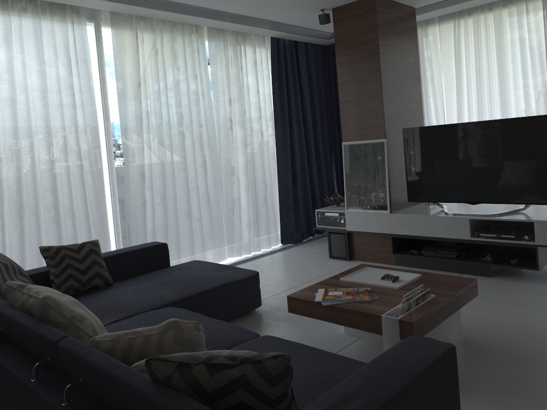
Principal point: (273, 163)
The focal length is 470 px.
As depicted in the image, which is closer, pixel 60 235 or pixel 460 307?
pixel 460 307

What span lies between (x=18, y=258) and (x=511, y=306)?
12.0 ft

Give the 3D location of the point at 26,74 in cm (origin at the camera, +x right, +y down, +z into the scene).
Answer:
(-199, -71, 380)

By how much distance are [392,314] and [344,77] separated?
282 centimetres

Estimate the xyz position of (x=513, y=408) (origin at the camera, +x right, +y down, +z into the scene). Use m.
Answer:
(1.04, 1.07, 2.04)

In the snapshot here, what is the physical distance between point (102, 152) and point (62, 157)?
0.42m

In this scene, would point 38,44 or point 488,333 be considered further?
point 38,44

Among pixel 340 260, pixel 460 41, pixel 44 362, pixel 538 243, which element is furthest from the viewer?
pixel 460 41

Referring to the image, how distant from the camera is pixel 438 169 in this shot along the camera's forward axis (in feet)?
14.0

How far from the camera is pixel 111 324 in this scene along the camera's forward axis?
263 cm

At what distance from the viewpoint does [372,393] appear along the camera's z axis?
51.8 inches

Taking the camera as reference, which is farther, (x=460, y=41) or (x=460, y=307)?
(x=460, y=41)

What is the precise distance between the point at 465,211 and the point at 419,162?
588 mm

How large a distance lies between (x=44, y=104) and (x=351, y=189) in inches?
114

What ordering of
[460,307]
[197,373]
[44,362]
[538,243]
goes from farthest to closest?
[538,243] → [460,307] → [44,362] → [197,373]

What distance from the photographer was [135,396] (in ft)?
4.18

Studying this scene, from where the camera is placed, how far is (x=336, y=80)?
646 cm

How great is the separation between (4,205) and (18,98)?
86 cm

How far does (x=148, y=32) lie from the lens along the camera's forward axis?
458 centimetres

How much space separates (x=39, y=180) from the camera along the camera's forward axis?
387 cm

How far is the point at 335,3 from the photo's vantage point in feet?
15.0

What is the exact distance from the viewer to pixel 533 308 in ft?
10.3

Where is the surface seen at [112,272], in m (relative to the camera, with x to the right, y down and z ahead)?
(-1.22, 0.83, 3.57)
